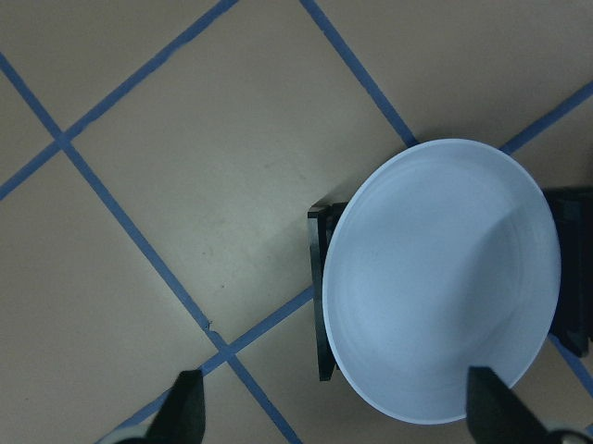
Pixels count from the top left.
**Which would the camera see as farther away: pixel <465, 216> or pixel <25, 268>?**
pixel <25, 268>

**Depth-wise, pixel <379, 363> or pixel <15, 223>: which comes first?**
pixel <379, 363>

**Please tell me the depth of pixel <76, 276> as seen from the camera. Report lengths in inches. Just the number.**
15.1

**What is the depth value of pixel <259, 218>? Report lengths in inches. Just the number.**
14.5

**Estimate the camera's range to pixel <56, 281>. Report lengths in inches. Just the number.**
15.1

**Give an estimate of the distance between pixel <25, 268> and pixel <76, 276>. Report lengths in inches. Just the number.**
1.9

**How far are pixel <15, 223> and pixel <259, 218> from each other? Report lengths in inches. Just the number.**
8.6

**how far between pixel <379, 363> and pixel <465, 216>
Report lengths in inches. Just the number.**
5.0

